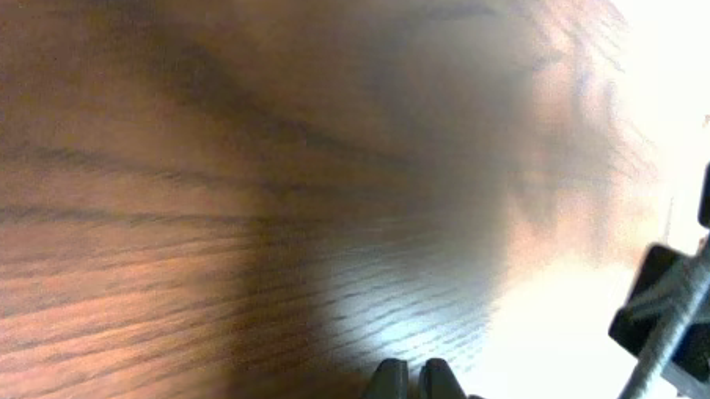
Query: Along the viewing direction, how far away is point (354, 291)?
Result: 20.2 cm
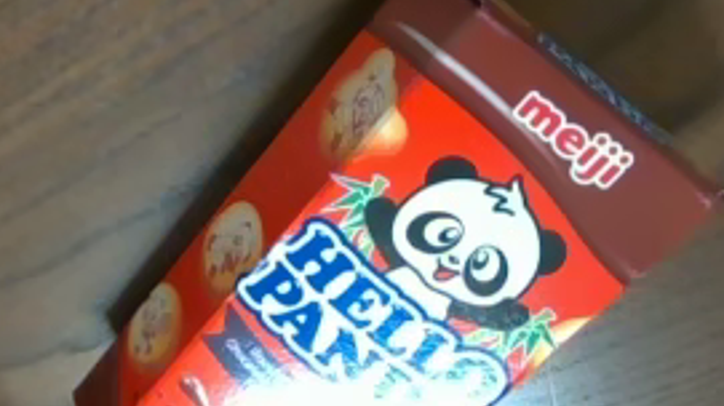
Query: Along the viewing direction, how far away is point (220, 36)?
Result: 20.1 cm
